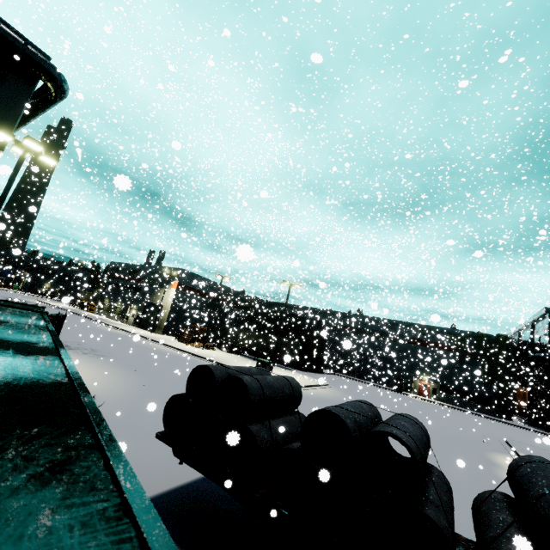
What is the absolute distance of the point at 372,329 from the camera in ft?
158

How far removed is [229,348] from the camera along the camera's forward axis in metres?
39.0

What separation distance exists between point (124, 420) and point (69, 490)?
37.3ft

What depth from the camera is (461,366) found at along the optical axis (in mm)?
40344

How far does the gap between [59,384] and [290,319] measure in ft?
144

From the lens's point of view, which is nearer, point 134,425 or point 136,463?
point 136,463

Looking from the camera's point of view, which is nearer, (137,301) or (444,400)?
(444,400)

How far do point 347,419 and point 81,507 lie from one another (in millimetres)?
4397

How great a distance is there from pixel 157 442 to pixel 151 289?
43.0 m

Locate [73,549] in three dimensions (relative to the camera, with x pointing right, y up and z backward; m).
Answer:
(-0.37, -0.51, -0.51)

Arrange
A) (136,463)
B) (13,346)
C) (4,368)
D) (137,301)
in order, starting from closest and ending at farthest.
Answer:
(4,368) < (13,346) < (136,463) < (137,301)

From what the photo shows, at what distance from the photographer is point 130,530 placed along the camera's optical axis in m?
0.58

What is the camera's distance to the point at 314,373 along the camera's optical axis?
4150cm

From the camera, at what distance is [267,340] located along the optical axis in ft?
133

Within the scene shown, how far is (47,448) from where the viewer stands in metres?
0.80

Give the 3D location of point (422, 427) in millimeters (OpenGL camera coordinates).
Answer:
(2807, -2906, -5238)

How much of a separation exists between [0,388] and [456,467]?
59.1ft

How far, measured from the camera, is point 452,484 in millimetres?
11031

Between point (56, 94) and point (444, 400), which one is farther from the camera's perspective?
point (444, 400)

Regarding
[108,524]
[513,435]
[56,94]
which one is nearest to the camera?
[108,524]

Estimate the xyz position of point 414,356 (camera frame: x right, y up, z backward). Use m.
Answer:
(22.14, -12.87, -43.59)

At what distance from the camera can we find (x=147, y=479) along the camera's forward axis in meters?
6.79

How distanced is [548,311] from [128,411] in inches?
1965
